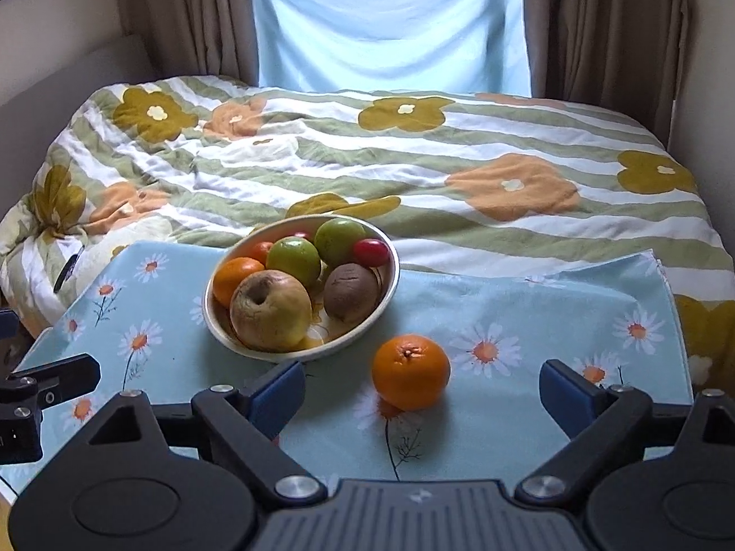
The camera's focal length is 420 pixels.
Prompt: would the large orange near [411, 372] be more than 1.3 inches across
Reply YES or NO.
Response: YES.

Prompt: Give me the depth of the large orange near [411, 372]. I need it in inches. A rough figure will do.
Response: Estimated at 12 inches.

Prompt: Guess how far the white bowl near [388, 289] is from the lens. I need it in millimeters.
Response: Roughly 378 millimeters from the viewpoint.

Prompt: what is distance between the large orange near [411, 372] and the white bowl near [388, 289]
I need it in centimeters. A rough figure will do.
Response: ~10 centimeters

